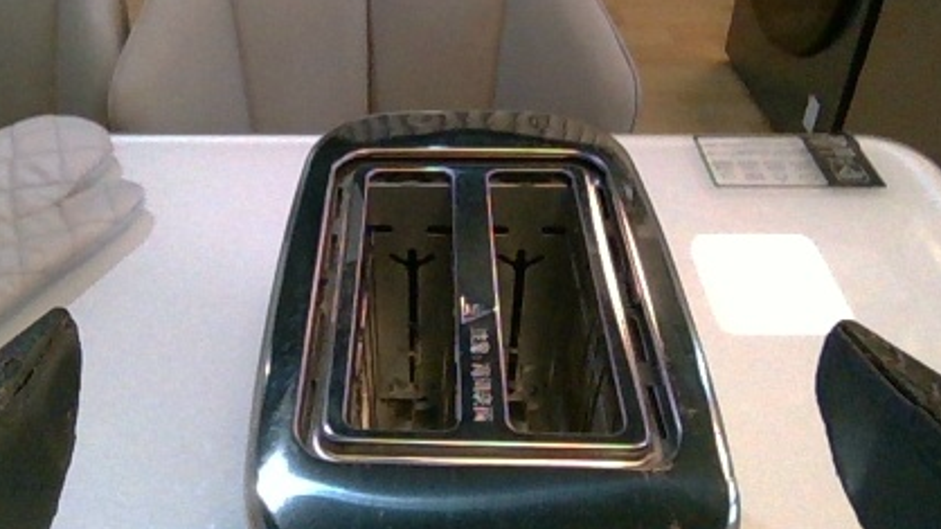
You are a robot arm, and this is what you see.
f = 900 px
[request] Distance of the toaster at 487,361 from the gripper fingertips in m? Reply in plain English.
[reply] My estimate: 0.215 m.
